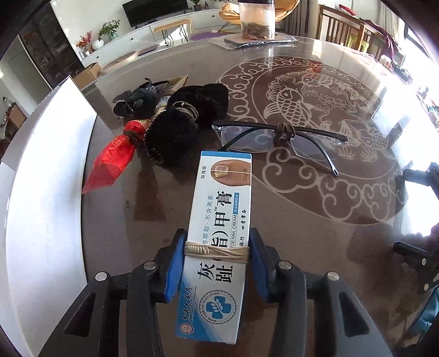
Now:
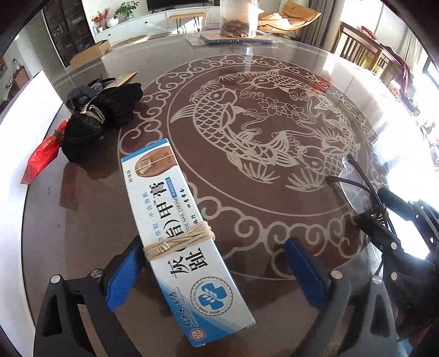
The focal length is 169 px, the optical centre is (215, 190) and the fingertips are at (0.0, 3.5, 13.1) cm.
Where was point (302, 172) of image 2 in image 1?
[365, 149]
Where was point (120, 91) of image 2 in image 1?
[210, 88]
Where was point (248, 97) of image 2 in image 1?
[309, 95]
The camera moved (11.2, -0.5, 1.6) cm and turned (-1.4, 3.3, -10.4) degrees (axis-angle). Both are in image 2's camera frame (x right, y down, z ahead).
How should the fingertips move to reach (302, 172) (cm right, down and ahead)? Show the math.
In image 1: (365, 149)
Lens distortion: too large to triangulate
Depth by eye ≈ 14.5 cm
Right of the camera ≈ 8.3 cm
Down from the camera ≈ -1.7 cm
Offset = (right, down, depth) − fingertips = (8.3, -1.7, 14.5) − (0.0, 3.5, 13.1) = (8.3, -5.2, 1.4) cm
Between the fingers? no
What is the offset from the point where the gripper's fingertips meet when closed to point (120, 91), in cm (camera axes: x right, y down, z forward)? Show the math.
In image 1: (210, 88)
Lens distortion: too large to triangulate
Depth by eye ≈ 14.2 cm
Right of the camera ≈ -10.5 cm
Down from the camera ≈ -11.0 cm
Offset = (right, down, depth) − fingertips = (-10.5, -11.0, 14.2) − (0.0, 3.5, 13.1) = (-10.5, -14.5, 1.1) cm
Between the fingers? no
